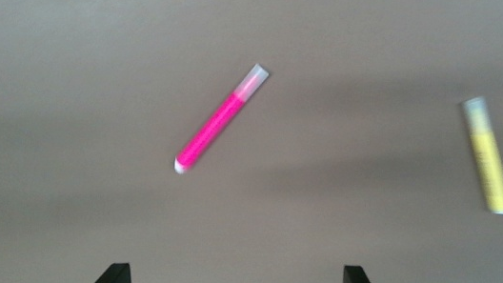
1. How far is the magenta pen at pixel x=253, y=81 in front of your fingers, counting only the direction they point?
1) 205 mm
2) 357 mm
1
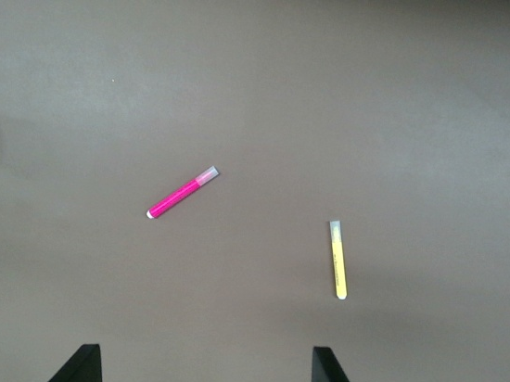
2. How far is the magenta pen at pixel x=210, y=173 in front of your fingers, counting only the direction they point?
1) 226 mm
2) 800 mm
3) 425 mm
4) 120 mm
3
